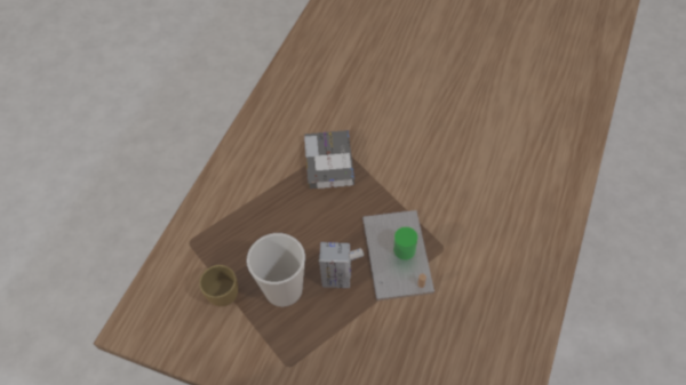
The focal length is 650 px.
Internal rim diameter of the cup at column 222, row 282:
5 cm
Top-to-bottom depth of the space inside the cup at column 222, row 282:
4 cm
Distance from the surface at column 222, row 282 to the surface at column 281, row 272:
10 cm
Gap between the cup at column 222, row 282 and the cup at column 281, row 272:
4 cm
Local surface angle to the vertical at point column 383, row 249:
90 deg
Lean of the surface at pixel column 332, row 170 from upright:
90 deg
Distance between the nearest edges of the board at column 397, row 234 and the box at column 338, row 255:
4 cm
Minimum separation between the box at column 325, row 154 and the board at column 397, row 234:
8 cm
